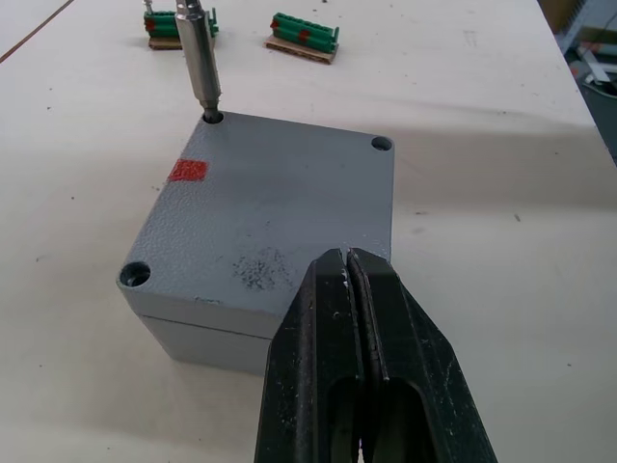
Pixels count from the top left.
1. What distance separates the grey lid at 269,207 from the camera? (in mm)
Its depth is about 115 mm.
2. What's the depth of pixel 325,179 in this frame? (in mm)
I'd estimate 123 mm.
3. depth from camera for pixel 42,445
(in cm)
I'd say 11.9 cm.
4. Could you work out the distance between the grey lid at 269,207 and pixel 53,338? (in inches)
The distance is about 3.9 in.
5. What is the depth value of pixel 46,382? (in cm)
It's roughly 13.0 cm from the lens.
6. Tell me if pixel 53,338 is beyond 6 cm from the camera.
Yes
